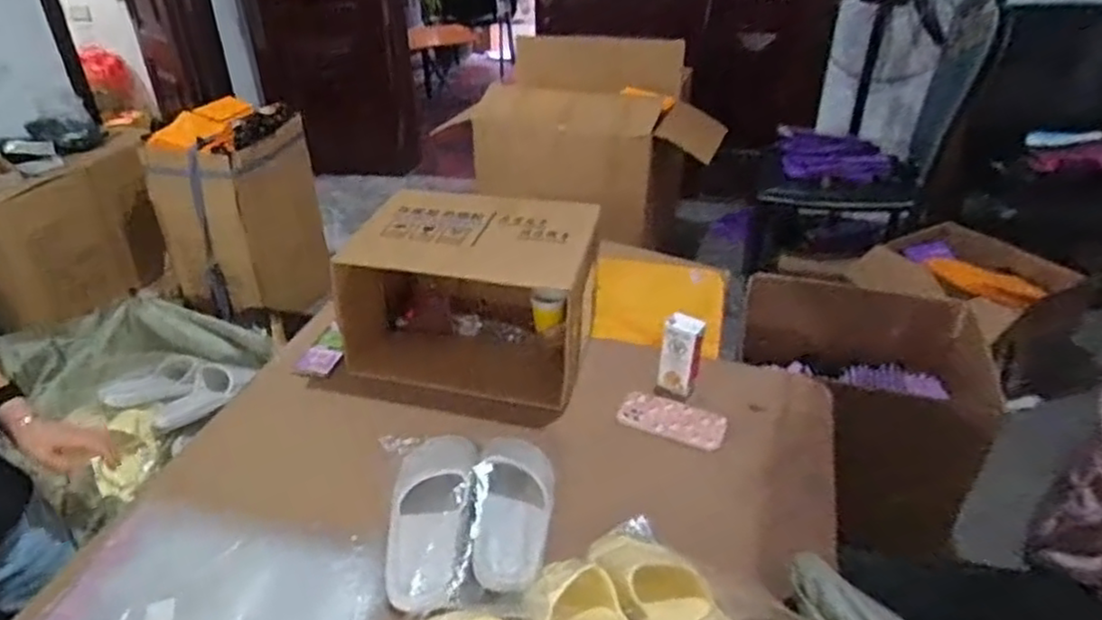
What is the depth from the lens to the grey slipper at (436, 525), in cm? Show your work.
Edges: (438, 436), (419, 615)
Real size parallel to the image plane ≈ 24.7 cm
Size in pixels = √((438 - 419)² + (615 - 436)²) = 180 px
Focal length ≈ 680 px
Distance from the camera = focal length × real size / size in pixels = 680 × 24.7 / 180 = 93.3 cm
